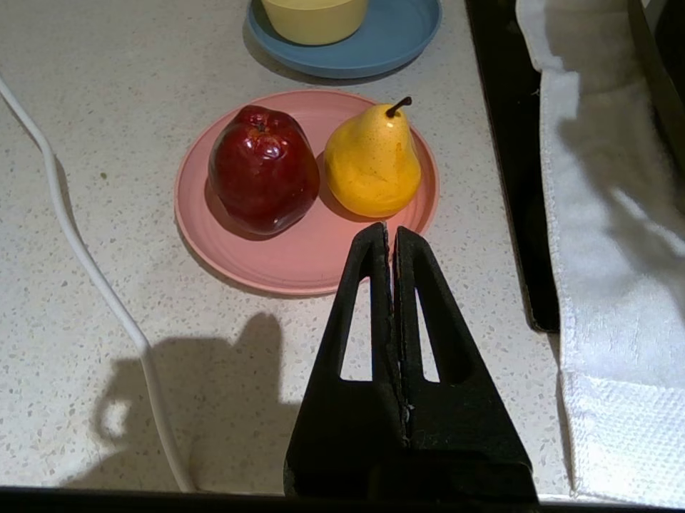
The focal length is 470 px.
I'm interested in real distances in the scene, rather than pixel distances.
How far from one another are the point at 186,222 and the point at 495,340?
23.6 centimetres

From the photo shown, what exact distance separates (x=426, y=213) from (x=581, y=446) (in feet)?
0.614

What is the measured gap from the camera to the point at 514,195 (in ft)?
1.245

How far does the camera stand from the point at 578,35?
47.6cm

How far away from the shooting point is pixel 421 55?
483 millimetres

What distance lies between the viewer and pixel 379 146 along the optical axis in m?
0.303

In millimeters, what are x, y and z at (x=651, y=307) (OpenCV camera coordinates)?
(215, 36, 318)

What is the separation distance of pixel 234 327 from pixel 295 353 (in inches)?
1.85

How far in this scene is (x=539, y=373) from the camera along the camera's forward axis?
305 mm

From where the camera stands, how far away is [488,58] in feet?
1.557

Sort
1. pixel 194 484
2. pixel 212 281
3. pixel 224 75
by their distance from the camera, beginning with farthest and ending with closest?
pixel 224 75
pixel 212 281
pixel 194 484

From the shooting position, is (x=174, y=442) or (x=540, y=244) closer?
(x=174, y=442)

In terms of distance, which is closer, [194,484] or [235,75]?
[194,484]

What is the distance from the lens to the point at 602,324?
0.314 m

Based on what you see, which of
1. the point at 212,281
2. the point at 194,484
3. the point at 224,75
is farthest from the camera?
the point at 224,75

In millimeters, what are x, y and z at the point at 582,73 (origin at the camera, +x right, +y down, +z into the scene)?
(232, -177, 444)

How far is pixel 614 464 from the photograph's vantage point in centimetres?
27.1

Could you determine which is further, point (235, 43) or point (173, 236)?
point (235, 43)

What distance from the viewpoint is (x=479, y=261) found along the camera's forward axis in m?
0.350

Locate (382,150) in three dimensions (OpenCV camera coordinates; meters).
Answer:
(0.026, -0.070, 0.305)

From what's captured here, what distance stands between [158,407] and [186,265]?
0.106 meters

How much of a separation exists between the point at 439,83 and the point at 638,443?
13.80 inches

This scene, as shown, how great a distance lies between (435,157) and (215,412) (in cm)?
27.3
